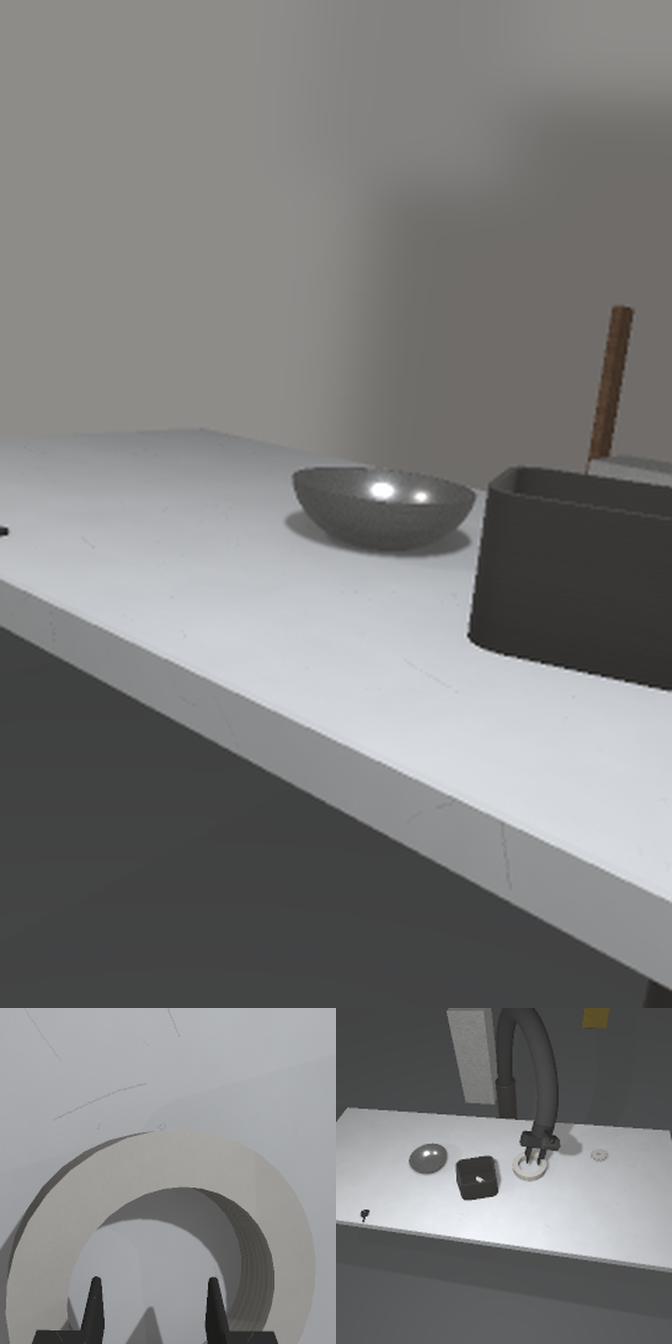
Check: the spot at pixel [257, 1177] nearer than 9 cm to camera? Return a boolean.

False

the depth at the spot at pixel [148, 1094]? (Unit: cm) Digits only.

15

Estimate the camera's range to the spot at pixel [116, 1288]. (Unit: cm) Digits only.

15

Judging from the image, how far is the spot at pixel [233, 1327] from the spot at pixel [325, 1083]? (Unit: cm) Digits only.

11

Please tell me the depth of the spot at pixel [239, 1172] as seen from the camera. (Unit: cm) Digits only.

14

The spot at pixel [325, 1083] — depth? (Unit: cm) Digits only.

18

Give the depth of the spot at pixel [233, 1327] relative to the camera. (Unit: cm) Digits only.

16

